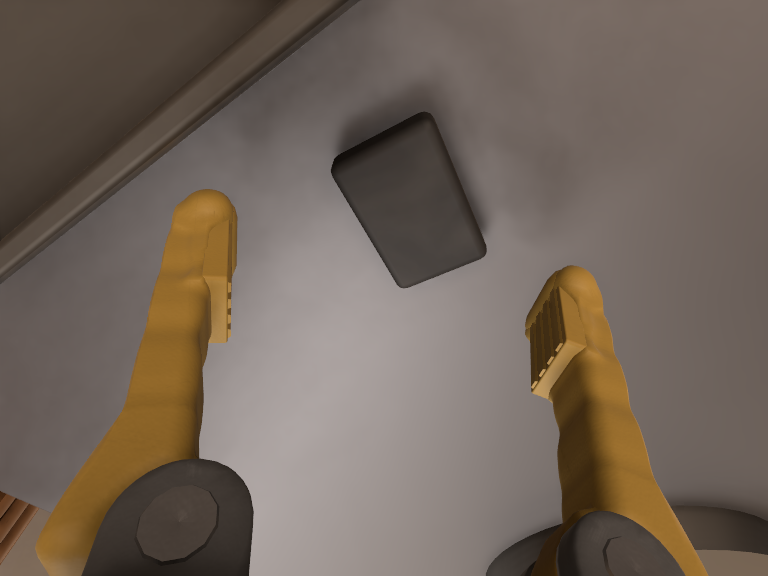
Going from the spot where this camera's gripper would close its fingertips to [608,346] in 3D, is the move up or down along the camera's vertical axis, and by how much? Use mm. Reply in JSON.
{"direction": "down", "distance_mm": 24}

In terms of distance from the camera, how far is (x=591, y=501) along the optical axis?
0.245 ft

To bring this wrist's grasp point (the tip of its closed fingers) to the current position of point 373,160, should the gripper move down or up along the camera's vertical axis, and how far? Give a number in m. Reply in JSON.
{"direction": "up", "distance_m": 0.035}

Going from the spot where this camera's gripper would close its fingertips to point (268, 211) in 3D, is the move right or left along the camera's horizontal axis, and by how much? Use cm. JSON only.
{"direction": "left", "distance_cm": 5.0}

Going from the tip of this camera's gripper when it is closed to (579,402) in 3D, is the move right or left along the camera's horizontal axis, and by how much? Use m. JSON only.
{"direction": "right", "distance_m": 0.043}

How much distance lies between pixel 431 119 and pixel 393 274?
61 mm

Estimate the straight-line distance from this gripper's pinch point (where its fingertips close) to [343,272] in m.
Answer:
0.05

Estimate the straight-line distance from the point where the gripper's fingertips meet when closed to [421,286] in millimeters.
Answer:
52

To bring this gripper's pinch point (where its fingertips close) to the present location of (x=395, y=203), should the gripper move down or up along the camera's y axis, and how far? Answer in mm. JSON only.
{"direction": "up", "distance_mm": 23}

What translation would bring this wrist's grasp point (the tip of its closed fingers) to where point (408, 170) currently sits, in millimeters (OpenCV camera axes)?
(5, -33, 2)

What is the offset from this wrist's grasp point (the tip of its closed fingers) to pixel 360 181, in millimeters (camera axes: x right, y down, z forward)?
(-12, -29, 5)

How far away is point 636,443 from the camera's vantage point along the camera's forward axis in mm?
82

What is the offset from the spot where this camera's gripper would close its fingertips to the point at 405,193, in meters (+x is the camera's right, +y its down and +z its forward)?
(0.004, -0.026, 0.007)

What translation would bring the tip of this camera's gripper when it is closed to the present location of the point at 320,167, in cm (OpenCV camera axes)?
(-2.7, -3.8, 1.7)

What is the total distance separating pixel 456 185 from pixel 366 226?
0.04 m

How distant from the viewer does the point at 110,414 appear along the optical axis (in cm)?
24.5

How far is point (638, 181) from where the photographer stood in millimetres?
155

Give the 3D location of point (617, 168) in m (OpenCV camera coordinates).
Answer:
(0.088, -0.045, 0.152)

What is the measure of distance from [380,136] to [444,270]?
0.188ft

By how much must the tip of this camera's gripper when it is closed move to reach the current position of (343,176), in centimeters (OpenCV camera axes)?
(-1.7, -3.1, 0.4)
